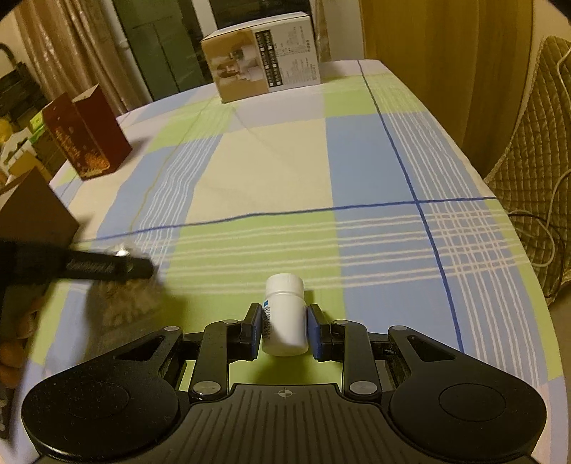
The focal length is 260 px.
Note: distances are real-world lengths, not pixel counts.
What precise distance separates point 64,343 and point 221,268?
0.198m

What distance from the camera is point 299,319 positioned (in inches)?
5.25

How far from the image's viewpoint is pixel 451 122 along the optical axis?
1.898ft

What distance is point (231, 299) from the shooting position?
0.642 feet

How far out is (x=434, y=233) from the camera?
7.64 inches

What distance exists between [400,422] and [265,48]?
1.575ft

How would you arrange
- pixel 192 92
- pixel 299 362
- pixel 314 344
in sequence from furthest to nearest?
1. pixel 192 92
2. pixel 299 362
3. pixel 314 344

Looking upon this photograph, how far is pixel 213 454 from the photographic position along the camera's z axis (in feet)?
0.120

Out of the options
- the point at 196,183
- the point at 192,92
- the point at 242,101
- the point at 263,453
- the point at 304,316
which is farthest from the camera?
the point at 192,92

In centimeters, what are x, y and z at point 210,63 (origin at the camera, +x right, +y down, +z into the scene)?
(-12.5, -31.3, 36.5)

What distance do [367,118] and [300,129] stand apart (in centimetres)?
9.1

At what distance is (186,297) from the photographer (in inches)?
8.07

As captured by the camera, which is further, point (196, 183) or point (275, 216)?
point (196, 183)

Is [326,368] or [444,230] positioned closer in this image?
[326,368]

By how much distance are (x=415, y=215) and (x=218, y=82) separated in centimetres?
39.6

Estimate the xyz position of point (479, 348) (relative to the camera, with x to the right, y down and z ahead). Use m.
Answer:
(0.131, 0.068, 0.133)

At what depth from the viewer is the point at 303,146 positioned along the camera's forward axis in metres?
0.296

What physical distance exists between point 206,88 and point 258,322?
598 mm

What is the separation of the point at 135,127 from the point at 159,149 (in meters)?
0.199

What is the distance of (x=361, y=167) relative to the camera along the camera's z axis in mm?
257

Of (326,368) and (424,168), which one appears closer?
(326,368)

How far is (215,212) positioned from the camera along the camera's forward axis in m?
0.258

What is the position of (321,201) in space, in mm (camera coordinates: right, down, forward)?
(34, -41, 239)
